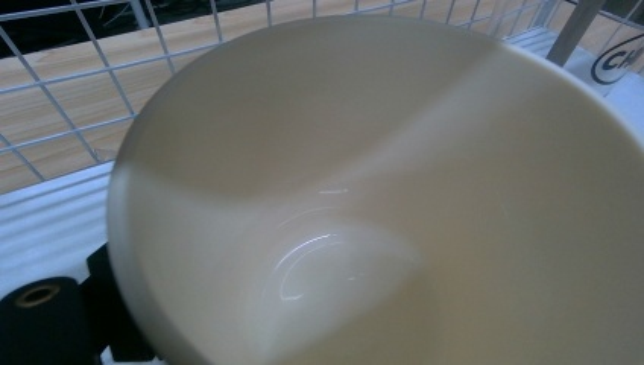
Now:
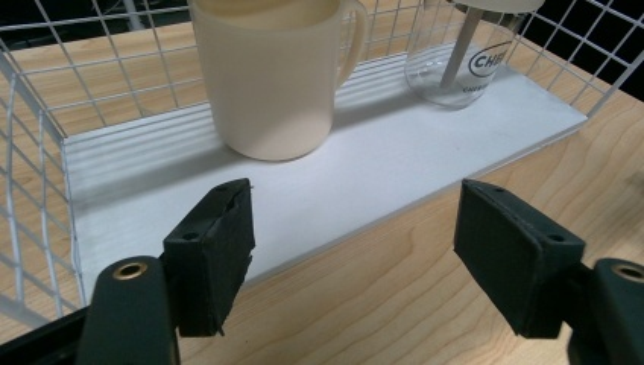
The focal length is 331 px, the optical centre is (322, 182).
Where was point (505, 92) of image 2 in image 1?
[611, 96]
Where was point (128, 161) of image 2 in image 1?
[64, 242]
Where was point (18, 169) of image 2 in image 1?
out of view
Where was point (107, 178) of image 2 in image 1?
[26, 275]
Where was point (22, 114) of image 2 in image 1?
out of view
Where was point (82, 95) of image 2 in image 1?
[25, 129]
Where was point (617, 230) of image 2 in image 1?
out of view
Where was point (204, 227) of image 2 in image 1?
on the gripper
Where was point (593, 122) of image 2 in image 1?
out of view
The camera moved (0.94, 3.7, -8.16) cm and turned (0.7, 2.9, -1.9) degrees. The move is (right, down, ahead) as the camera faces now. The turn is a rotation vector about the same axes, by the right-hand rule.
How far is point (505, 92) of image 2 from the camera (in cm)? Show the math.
Match in image 1: (611, 96)
Lens distortion: small
Corrected for the turn = (611, 96) rotated by (-0.7, -2.9, 1.9) degrees = (584, 113)
Disparity in x = 584 - 505 = 79 px
Pixels from centre = 584 - 322 = 262 px
Depth = (focal length * move right - pixels from centre * move ahead) / disparity = (331 * 0.94 - 262 * (-8.16)) / 79 = (311.14 - (-2137.92)) / 79 = 2449.06 / 79 = 31.0 cm
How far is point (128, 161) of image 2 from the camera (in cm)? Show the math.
Match in image 1: (64, 242)
Lens distortion: small
Corrected for the turn = (64, 242) rotated by (-0.7, -2.9, 1.9) degrees = (33, 240)
Disparity in x = 33 - 128 = -95 px
Pixels from centre = 33 - 322 = -289 px
Depth = (focal length * move right - pixels from centre * move ahead) / disparity = (331 * 0.94 - (-289) * (-8.16)) / (-95) = (311.14 - 2358.24) / (-95) = -2047.1 / (-95) = 21.5 cm
